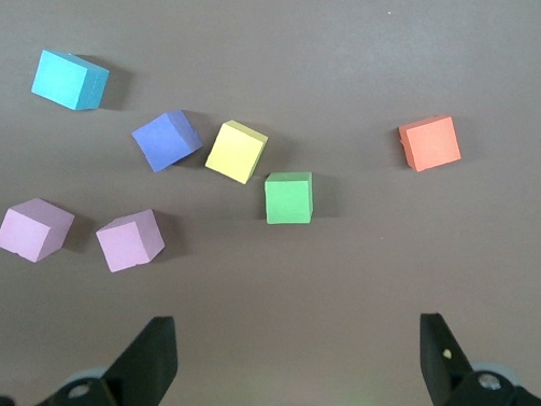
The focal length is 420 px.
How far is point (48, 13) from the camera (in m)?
0.58
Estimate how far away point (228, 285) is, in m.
0.65
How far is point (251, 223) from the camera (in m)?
0.63
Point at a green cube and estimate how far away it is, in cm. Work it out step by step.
Position in the image: (288, 197)
Edges: (265, 198), (312, 198)
Span in the image = 312 - 265 = 47 px
Physical span ≈ 6.4 cm
Distance = focal length × physical span / span in the image = 420 × 6.4 / 47 = 57.2 cm
